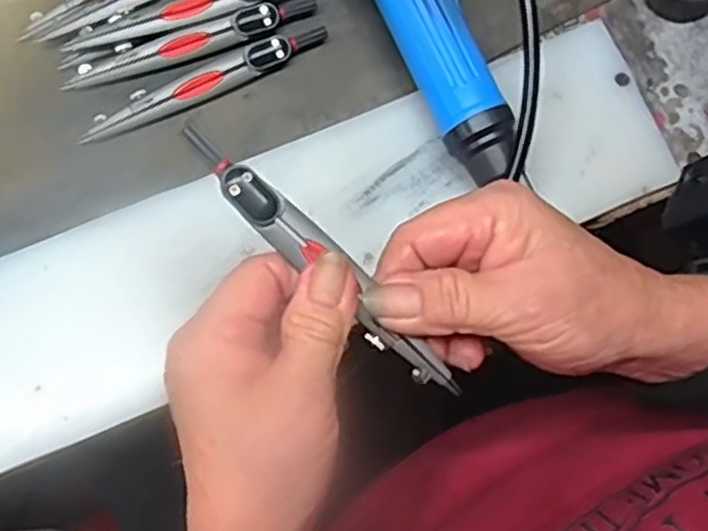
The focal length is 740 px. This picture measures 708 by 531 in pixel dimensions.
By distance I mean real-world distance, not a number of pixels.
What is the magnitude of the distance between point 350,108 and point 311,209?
0.06 meters

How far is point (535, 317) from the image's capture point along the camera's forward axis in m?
0.25

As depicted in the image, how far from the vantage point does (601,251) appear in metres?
0.26

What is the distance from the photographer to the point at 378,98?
37.9 cm

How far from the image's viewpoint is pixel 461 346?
0.28 meters

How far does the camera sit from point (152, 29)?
36.7 cm

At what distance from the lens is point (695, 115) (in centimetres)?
38.8

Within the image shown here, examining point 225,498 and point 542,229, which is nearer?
point 225,498

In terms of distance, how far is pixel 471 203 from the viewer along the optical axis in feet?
0.85

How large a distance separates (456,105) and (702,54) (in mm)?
151

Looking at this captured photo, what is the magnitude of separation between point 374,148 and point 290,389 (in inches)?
6.59

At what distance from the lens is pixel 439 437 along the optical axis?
1.284ft

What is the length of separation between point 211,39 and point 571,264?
22.0cm

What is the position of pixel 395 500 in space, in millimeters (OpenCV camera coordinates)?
(21, 117, 368)

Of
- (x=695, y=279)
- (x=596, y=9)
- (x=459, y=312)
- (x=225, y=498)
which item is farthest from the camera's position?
(x=596, y=9)

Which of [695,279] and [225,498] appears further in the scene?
[695,279]

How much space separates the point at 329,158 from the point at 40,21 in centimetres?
16.2

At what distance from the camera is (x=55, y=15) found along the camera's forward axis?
0.37 m

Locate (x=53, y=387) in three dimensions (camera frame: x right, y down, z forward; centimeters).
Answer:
(-13.6, 5.5, 33.1)

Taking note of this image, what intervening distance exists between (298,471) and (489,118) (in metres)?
0.19

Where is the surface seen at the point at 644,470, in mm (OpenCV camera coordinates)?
(113, 80, 288)

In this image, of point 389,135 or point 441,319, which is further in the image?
point 389,135

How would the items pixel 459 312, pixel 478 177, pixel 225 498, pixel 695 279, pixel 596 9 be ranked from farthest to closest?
pixel 596 9 → pixel 478 177 → pixel 695 279 → pixel 459 312 → pixel 225 498
